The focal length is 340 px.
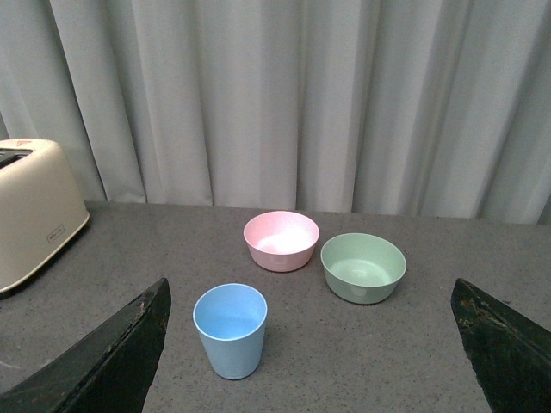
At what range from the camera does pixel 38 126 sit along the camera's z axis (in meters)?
0.622

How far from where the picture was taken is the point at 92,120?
601 millimetres

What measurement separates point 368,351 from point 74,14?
2.069ft

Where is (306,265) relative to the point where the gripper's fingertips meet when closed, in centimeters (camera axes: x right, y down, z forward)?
(3.9, 6.4, 44.3)

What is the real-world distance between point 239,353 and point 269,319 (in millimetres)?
110

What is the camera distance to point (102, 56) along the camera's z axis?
0.553 m

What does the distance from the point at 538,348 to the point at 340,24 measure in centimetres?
55.2

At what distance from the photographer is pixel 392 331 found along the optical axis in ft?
1.418

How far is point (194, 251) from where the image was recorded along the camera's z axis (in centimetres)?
57.7

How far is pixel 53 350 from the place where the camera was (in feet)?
1.344

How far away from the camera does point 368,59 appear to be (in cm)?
56.6

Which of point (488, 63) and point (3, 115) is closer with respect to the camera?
point (488, 63)

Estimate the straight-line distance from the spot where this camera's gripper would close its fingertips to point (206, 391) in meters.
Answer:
0.325

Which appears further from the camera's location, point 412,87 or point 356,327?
point 412,87

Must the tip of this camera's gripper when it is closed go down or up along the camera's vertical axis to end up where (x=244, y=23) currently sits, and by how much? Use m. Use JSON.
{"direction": "up", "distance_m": 0.309}

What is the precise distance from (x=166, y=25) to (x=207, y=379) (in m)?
0.501

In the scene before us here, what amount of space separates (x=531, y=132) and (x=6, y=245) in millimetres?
860

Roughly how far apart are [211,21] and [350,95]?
25.3 cm

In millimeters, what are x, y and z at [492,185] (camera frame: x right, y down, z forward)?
(427, -50, 673)

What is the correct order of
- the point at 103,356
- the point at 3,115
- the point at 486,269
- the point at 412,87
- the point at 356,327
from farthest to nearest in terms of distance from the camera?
the point at 3,115 → the point at 412,87 → the point at 486,269 → the point at 356,327 → the point at 103,356

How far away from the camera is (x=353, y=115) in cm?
59.0

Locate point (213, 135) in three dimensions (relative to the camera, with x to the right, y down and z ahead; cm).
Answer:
(-11.7, -14.1, 64.1)

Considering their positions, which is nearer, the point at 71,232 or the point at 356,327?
the point at 356,327

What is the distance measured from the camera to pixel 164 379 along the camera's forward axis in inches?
14.86

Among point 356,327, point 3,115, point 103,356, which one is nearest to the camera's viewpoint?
point 103,356

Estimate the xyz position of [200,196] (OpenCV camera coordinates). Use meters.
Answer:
(-0.156, -0.029, 0.703)

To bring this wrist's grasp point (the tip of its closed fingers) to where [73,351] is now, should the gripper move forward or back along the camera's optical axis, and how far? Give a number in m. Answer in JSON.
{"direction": "back", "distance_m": 0.031}
